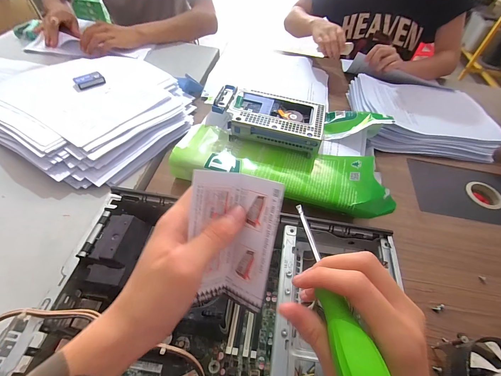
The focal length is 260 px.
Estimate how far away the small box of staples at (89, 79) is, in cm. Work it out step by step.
Opposite edges: (74, 85), (103, 76)
Physical span: about 6.2 cm
Span in the image = sqrt((103 - 74)^2 + (85 - 76)^2) = 30 px
Distance from the camera = focal length * physical span / span in the image = 260 * 6.2 / 30 = 53.7 cm
